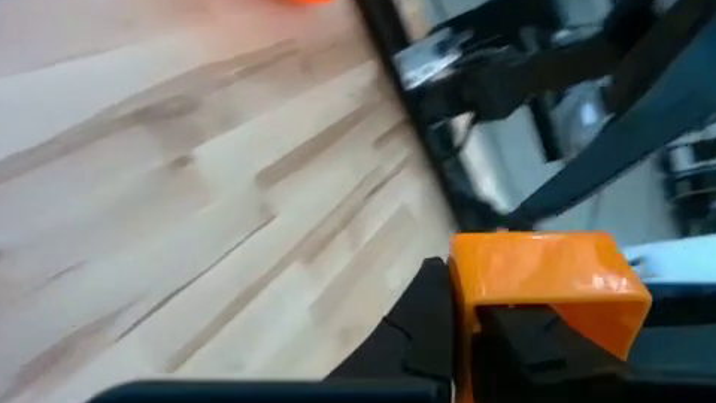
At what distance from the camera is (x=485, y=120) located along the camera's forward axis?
595 millimetres

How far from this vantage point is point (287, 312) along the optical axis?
0.444 m

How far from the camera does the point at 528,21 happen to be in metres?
0.919

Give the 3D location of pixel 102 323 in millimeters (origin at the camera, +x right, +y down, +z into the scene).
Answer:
(-164, 79, 330)

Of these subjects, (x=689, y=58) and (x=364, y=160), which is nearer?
(x=689, y=58)

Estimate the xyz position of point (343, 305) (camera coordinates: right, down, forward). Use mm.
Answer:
(-13, 106, 501)

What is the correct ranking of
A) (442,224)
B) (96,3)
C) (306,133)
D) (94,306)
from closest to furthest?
(94,306) → (96,3) → (306,133) → (442,224)

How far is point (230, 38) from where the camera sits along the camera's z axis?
45.6 centimetres

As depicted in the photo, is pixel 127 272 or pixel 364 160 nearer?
pixel 127 272

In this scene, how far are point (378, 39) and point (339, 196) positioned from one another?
239 millimetres

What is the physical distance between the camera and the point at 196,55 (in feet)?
1.392

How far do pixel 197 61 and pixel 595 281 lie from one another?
16.10 inches

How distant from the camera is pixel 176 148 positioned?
0.394 m

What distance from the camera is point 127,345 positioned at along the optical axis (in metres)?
0.339

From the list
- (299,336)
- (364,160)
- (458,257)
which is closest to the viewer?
(458,257)

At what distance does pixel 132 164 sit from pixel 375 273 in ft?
0.921

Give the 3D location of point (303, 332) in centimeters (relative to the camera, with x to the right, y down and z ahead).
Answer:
(-4.9, 12.0, 45.5)

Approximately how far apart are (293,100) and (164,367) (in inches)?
10.83

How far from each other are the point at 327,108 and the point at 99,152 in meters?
0.252

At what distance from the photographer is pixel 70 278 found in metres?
0.322

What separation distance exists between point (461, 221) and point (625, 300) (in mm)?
638

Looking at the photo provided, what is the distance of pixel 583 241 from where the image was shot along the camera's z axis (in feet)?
0.300

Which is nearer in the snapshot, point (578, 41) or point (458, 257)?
point (458, 257)
